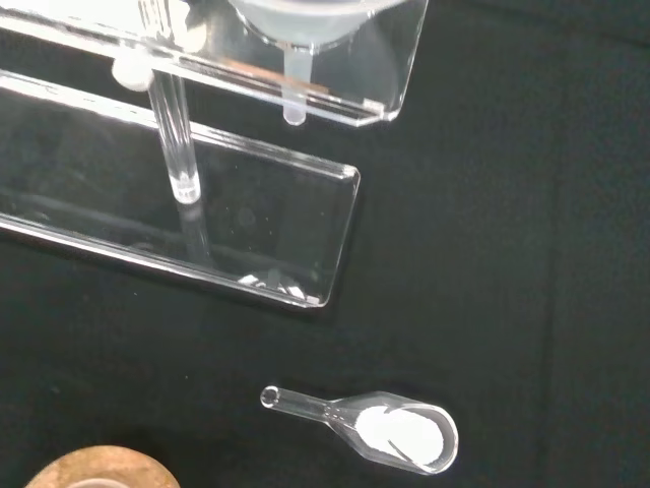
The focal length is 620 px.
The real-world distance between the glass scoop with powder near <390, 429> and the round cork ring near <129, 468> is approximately 0.134 m.
